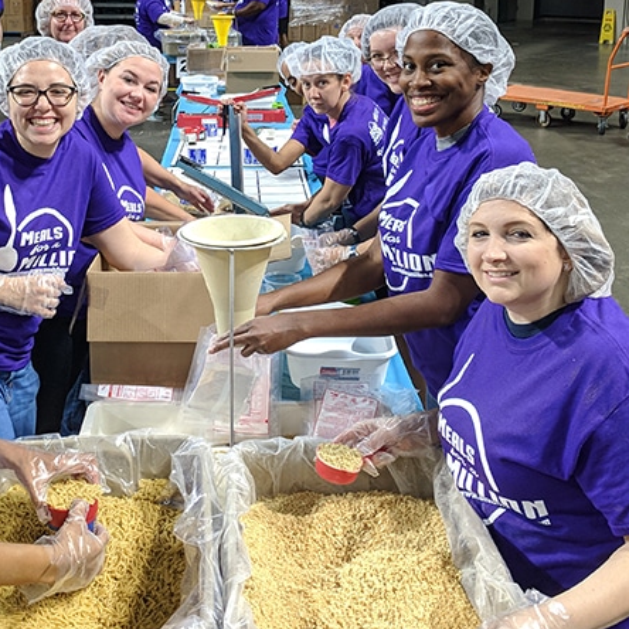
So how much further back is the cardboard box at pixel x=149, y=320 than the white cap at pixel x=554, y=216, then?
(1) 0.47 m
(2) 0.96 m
2
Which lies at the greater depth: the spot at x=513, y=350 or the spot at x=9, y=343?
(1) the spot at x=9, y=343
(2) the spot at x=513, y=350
1
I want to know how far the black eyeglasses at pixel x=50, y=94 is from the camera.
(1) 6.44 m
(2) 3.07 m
2
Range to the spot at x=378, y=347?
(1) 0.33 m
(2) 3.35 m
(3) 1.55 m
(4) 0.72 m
2
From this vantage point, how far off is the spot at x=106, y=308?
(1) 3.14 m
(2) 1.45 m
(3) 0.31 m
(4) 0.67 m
1
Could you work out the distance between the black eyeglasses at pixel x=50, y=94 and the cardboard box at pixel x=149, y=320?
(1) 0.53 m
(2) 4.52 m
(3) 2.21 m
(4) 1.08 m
1
